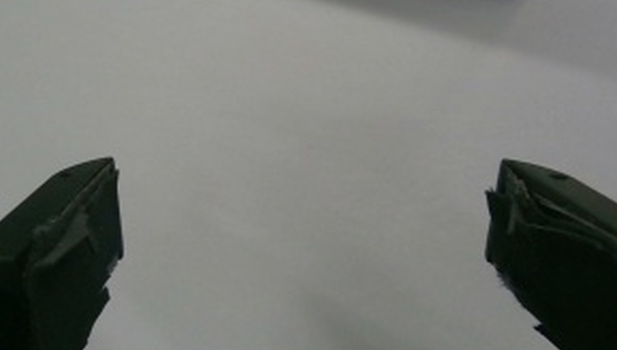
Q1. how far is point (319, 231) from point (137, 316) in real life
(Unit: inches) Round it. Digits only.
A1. 3

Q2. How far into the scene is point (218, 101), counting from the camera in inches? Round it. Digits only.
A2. 8

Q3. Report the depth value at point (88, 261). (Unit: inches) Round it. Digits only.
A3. 3

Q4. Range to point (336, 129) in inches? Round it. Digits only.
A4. 8

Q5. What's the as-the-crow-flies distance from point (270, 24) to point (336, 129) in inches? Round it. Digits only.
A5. 3

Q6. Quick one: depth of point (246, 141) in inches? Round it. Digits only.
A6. 8

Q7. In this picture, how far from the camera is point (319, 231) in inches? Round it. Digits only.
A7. 7

